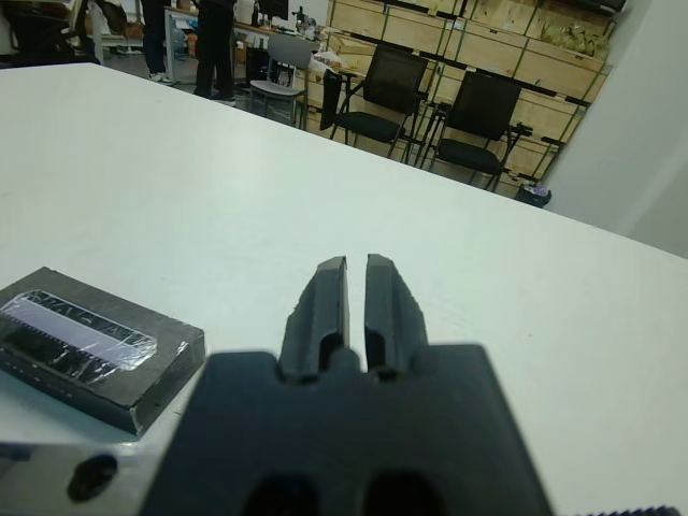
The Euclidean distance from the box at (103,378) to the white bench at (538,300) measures 15 in.
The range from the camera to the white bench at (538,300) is 13 in.
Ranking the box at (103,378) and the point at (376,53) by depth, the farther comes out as the point at (376,53).
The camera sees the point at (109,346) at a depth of 7 in.
